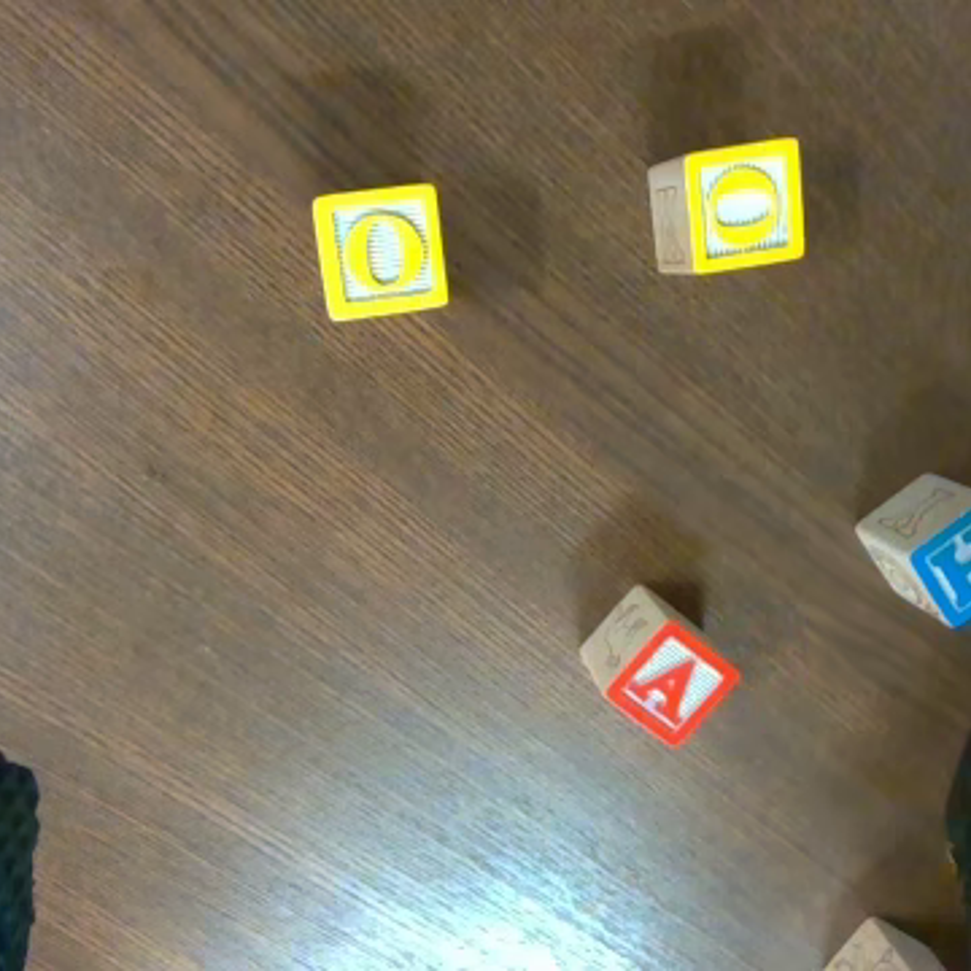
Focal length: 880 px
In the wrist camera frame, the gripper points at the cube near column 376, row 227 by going up.
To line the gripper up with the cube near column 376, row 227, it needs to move 2.1cm left.
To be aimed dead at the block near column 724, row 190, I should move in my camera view up.
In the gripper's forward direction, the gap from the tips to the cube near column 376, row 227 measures 15.0cm.
